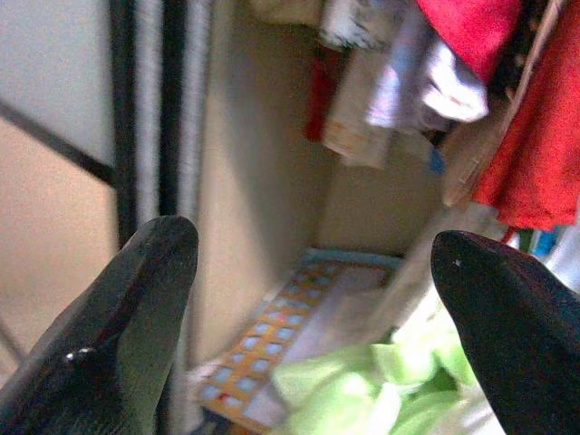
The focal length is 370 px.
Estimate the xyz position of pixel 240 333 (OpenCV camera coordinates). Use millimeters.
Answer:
(-93, 214, 679)

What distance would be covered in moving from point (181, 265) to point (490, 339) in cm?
7.0

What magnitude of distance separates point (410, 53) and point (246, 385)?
20.53 inches

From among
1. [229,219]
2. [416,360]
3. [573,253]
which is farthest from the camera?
[229,219]

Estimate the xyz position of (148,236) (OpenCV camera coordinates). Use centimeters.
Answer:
(-3.2, 0.4, 8.3)

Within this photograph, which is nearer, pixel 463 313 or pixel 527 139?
pixel 463 313

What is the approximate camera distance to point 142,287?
66 millimetres

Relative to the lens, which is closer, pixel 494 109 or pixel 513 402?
pixel 513 402

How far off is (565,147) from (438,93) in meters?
0.071

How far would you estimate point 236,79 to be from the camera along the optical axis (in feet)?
1.511

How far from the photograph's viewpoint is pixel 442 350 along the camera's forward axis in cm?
30.7

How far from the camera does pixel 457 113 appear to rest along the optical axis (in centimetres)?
21.8

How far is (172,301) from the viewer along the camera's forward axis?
0.269 feet

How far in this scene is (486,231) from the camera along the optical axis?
0.278 m

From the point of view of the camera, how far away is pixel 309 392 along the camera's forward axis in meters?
0.398

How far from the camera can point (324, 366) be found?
41.1 cm

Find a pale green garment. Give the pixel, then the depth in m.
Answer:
(362, 390), 0.364 m

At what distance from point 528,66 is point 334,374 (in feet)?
1.081

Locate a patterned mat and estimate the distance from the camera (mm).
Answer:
(271, 350), 603 mm
